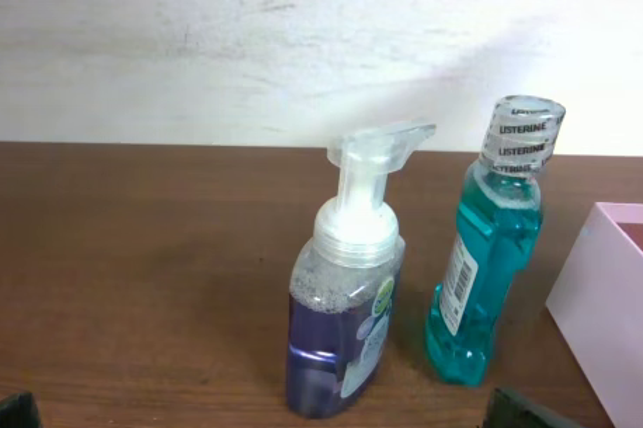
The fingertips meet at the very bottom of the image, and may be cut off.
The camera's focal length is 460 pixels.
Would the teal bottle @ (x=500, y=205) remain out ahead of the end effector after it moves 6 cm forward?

Yes.

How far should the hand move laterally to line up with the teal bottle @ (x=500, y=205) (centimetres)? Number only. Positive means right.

11.9

